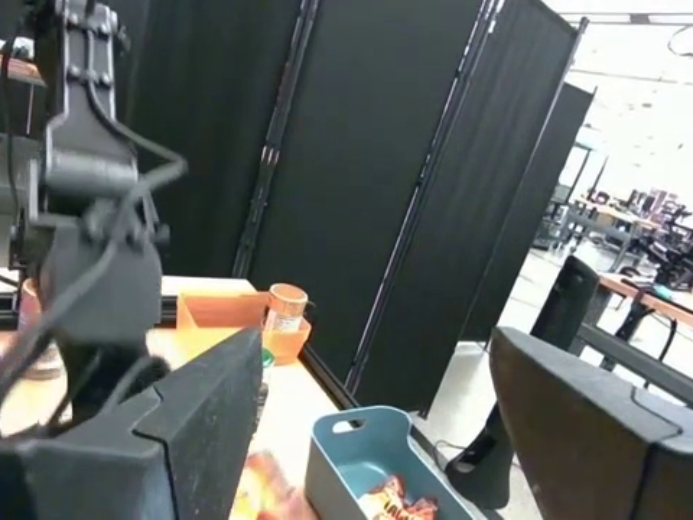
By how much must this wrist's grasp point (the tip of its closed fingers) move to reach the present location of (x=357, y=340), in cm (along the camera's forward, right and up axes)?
(172.0, 3.4, -29.4)

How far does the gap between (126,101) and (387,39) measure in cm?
79.2

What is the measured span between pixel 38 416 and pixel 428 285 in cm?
156.3

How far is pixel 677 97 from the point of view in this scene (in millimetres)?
4238

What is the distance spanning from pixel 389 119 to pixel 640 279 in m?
1.92

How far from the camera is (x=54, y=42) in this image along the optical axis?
1.248 feet

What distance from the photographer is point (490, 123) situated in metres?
1.70

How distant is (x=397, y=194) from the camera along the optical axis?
1630 mm

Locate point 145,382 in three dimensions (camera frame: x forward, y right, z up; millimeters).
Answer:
(288, -127, -77)

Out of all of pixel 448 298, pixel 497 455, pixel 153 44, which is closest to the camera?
pixel 153 44

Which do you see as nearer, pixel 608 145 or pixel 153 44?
pixel 153 44

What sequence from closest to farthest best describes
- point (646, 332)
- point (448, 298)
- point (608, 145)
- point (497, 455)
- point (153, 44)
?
point (153, 44) → point (497, 455) → point (448, 298) → point (646, 332) → point (608, 145)

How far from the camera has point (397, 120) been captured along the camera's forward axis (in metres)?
1.50

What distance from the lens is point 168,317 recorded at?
28.58 inches

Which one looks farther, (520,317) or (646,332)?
(520,317)

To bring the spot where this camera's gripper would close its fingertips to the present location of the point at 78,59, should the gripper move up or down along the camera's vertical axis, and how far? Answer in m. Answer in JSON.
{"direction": "up", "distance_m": 0.181}

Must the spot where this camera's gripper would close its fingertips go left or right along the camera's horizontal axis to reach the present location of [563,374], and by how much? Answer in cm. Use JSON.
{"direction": "right", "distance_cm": 3.0}

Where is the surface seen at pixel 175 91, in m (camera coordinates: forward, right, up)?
(1.347, -0.504, 0.494)

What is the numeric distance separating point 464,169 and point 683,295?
60.79 inches

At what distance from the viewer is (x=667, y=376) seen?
2300 mm

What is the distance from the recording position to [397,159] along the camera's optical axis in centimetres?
156.9

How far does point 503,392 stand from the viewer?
9.7cm

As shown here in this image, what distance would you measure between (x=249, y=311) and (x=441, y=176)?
3.574ft

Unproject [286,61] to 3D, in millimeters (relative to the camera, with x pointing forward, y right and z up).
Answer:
(1313, -171, 563)

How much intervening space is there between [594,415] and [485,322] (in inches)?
128.74

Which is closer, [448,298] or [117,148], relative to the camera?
[117,148]

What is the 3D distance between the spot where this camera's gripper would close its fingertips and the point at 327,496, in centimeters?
41.0
